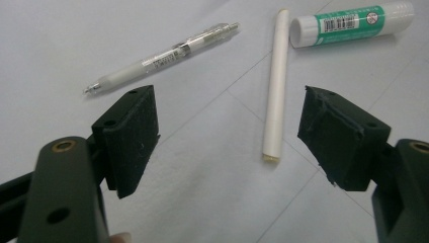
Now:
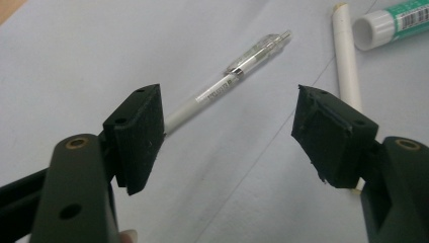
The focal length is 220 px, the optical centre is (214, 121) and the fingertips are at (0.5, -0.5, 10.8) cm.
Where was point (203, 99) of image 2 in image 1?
[148, 64]
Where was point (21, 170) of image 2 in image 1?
out of view
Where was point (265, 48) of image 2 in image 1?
[214, 32]
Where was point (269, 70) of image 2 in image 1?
[215, 52]
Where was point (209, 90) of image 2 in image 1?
[156, 58]
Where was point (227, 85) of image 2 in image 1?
[173, 56]
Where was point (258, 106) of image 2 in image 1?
[197, 80]
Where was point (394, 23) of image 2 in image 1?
[317, 25]
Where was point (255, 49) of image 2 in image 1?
[205, 32]
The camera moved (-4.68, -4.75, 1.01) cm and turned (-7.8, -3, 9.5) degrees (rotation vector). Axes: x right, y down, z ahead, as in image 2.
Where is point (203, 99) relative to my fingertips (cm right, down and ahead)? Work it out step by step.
Same point in image 1: (148, 64)
Lens distortion: small
With the camera's turn undone = (148, 64) rotated by (7.8, 3, -9.5) degrees = (147, 43)
Disparity in x = 147 - 203 = -56 px
Pixels from centre = 147 - 214 = -67 px
Depth = (focal length × move right - pixels from centre × move ahead) / disparity = (220 × (-4.68) - (-67) × 1.01) / (-56) = (-1029.6 - (-67.67)) / (-56) = -961.93 / (-56) = 17.2 cm
Right of the camera = (x - centre x) × depth / focal length = (203 - 214) × 17.2 / 220 = -0.9 cm
Down from the camera = (y - centre y) × depth / focal length = (99 - 121) × 17.2 / 220 = -1.7 cm
From the fingertips = (right, down, depth) - fingertips = (-0.9, -1.7, 17.2) - (0.5, -0.5, 10.8) = (-1.4, -1.2, 6.4) cm
Is that point where the fingertips would close? no
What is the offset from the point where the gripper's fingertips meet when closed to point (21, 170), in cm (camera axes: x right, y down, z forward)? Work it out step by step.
Same point in image 1: out of view, so can't triangulate
Depth ≈ 18.4 cm
Right of the camera ≈ -16.3 cm
Down from the camera ≈ 4.1 cm
From the fingertips = (right, down, depth) - fingertips = (-16.3, 4.1, 18.4) - (0.5, -0.5, 10.8) = (-16.8, 4.6, 7.6) cm
Is that point where the fingertips would close? no
